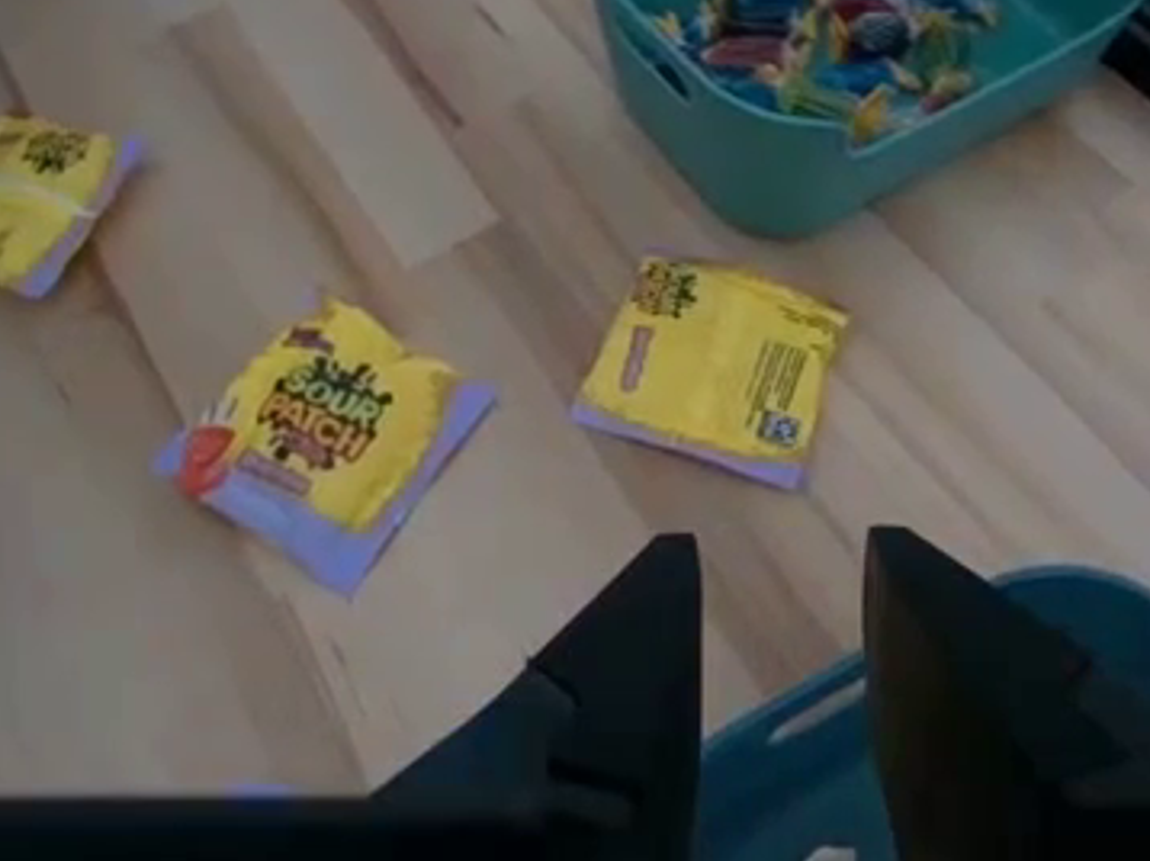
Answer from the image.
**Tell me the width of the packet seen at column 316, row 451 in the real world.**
roughly 7 cm

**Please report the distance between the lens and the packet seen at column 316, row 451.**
roughly 34 cm

